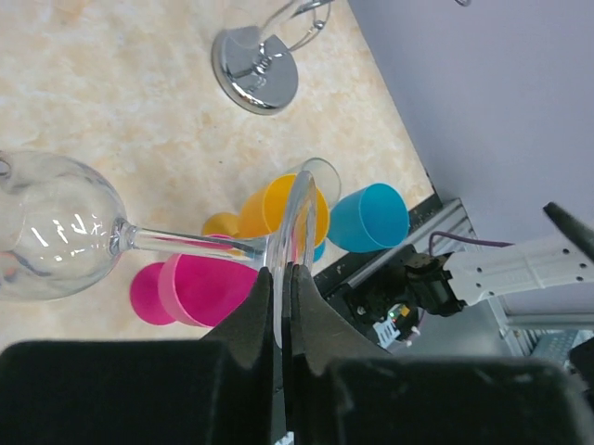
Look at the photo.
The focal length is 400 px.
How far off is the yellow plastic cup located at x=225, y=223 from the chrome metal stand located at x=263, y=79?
241 mm
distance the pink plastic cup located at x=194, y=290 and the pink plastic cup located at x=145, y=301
156 mm
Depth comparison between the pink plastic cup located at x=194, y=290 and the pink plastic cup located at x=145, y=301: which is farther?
the pink plastic cup located at x=145, y=301
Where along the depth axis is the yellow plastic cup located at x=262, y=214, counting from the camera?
394 mm
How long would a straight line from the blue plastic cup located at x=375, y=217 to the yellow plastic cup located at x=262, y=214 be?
193 mm
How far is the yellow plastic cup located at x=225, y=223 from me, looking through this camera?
542 mm
